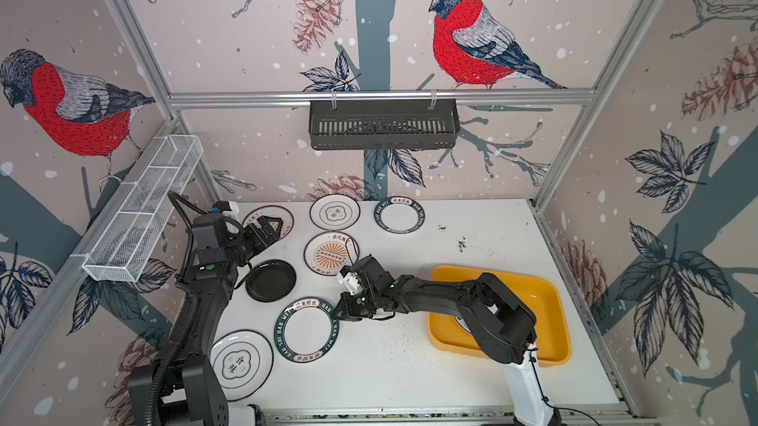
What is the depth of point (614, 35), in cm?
83.8
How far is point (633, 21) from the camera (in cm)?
79.2
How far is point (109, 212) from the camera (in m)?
0.72
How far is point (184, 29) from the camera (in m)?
0.82
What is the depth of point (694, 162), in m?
0.66
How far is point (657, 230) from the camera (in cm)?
74.8
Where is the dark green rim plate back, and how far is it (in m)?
(398, 215), 1.189 m
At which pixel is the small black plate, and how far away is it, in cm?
(269, 281), 100.3 cm
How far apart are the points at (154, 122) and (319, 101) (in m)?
0.45
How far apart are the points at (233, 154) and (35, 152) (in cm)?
56.1
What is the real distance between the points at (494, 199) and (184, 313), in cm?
108.9
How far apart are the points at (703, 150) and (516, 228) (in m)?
0.55
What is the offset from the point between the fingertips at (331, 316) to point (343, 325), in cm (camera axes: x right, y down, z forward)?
3.2, 2.8, 1.7
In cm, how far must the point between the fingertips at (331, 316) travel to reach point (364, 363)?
15.0
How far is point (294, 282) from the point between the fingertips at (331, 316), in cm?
16.5
